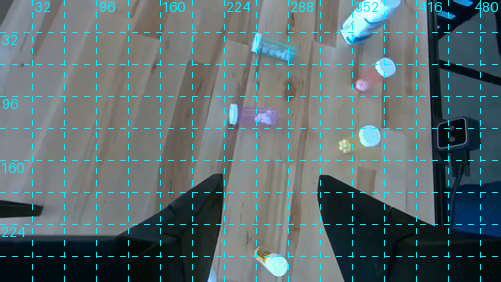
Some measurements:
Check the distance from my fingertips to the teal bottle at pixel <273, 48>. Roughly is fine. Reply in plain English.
The separation between the fingertips and the teal bottle at pixel <273, 48> measures 12 inches.

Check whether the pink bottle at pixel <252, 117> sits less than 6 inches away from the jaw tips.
No.

